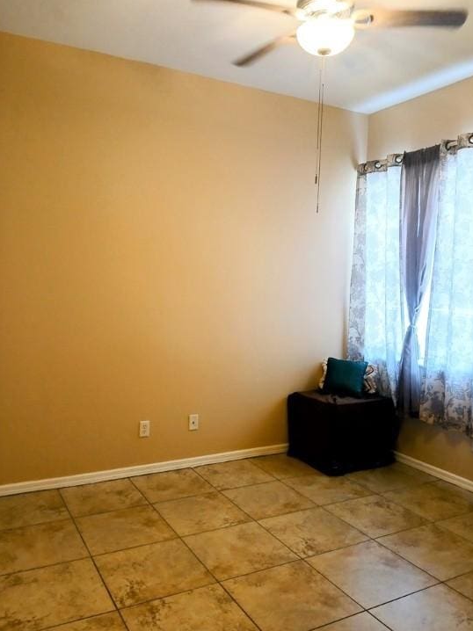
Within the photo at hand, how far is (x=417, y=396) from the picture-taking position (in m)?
3.81

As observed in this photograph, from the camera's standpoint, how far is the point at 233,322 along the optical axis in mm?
3929

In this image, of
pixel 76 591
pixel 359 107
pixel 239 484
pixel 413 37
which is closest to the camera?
pixel 76 591

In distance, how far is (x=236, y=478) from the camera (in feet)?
12.0

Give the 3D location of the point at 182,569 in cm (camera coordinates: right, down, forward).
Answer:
(-26, 121, 249)

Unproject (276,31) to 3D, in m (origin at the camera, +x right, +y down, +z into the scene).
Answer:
(0.22, -1.59, 2.96)

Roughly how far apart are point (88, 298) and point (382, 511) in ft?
7.44

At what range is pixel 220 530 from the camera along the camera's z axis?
289 cm

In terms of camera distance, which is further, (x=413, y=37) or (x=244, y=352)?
(x=244, y=352)

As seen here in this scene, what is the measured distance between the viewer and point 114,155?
135 inches

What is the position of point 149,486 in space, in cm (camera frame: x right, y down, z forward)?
(-57, 113, 346)

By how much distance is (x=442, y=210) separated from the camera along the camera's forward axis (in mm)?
3606

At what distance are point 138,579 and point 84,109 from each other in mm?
2713

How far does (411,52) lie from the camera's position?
3189 mm

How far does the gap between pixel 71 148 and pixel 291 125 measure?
1694mm

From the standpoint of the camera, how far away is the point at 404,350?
12.7 feet

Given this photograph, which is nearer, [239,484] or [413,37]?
[413,37]

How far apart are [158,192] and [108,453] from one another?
1.80 metres

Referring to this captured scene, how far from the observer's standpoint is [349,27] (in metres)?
2.47

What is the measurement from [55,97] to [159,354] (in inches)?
69.0

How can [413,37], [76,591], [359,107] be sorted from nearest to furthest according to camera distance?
[76,591] → [413,37] → [359,107]

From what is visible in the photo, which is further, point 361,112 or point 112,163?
point 361,112

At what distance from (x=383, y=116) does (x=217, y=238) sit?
5.69ft
